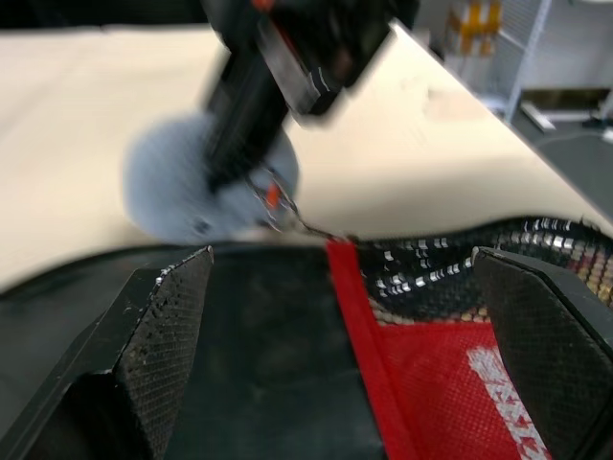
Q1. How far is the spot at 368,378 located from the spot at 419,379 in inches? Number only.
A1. 0.7

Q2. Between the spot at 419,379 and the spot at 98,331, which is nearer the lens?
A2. spot at 98,331

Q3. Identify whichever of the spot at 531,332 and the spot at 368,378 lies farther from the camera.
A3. spot at 368,378

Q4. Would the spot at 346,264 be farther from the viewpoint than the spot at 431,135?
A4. no

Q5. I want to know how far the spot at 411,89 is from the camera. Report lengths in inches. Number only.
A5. 14.2

